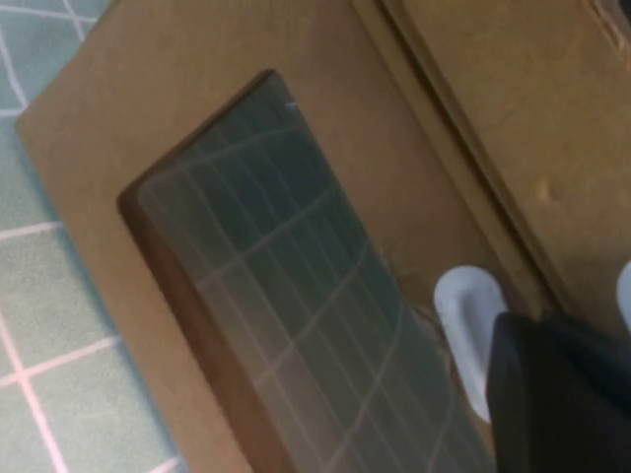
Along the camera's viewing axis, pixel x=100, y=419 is 20.9 cm out.
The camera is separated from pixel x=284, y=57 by 14.1 cm.
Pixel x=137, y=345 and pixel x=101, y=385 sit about 2.9 cm from each other.
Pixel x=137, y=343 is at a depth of 19.8 cm.
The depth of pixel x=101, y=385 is 21.5 cm.
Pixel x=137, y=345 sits 19.9 cm from the camera.
